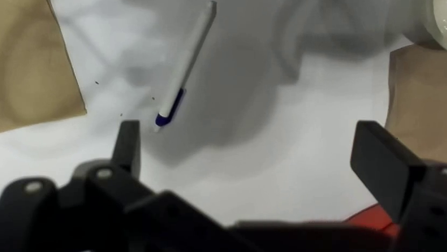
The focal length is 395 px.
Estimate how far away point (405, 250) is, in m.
0.076
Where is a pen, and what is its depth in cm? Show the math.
Pixel: (187, 63)
Opposite edges: (158, 129), (214, 1)
Size in the image = sqrt((214 - 158)^2 + (129 - 1)^2) = 140 px
Real size: about 13.8 cm
Distance from the camera = focal length * real size / size in the image = 395 * 13.8 / 140 = 38.9 cm
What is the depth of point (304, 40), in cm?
37.9
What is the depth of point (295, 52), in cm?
38.4
